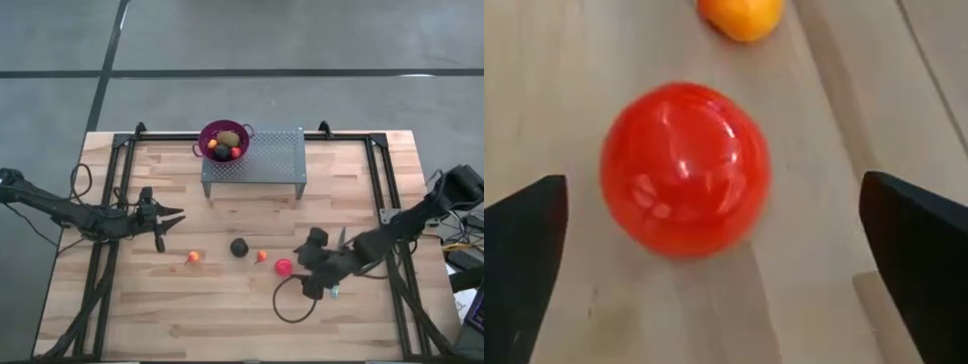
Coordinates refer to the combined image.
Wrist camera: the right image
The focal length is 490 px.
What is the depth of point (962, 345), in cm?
7.6
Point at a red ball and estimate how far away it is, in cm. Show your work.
Position in the image: (684, 168)
Edges: (685, 83), (685, 257)
Size in the image = 257 − 83 = 174 px
Actual size ≈ 5.2 cm
Distance = focal length × actual size ÷ size in the image = 490 × 5.2 ÷ 174 = 14.6 cm
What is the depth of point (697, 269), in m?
0.171
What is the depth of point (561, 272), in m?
0.171
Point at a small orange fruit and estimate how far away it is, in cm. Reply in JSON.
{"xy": [739, 2], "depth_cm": 18.5}
